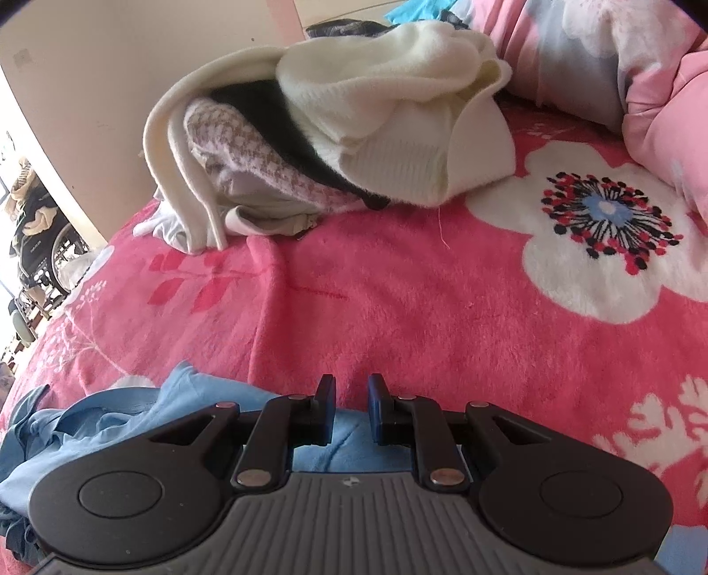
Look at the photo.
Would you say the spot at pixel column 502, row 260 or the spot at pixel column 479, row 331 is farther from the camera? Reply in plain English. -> Measured from the camera, the farther of the spot at pixel column 502, row 260 and the spot at pixel column 479, row 331 is the spot at pixel column 502, row 260.
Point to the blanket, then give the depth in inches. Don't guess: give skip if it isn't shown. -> column 442, row 309, 7.3 inches
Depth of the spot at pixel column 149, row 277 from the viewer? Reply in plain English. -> The range from the camera to the spot at pixel column 149, row 277 is 14.3 inches.
